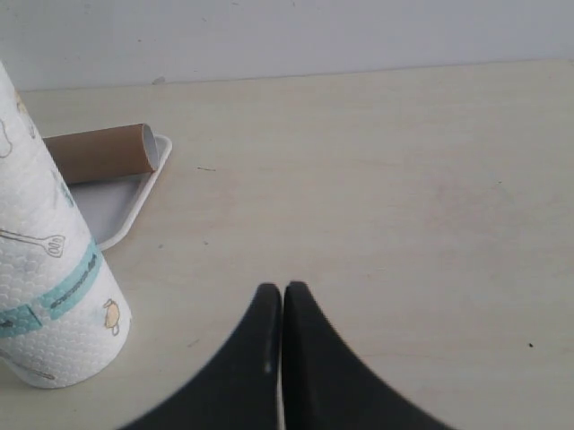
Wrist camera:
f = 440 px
Query: From this vantage point, how far off is the roll located at column 65, row 309, in centimeters? Use a full sentence.
Result: Relative to the camera, the roll located at column 65, row 309 sits at a depth of 25.4 centimeters.
Query: So is the roll located at column 65, row 309 left of the fingers, or right of them? Use a full sentence.
Result: To grasp the roll located at column 65, row 309, the jaws have to slide left.
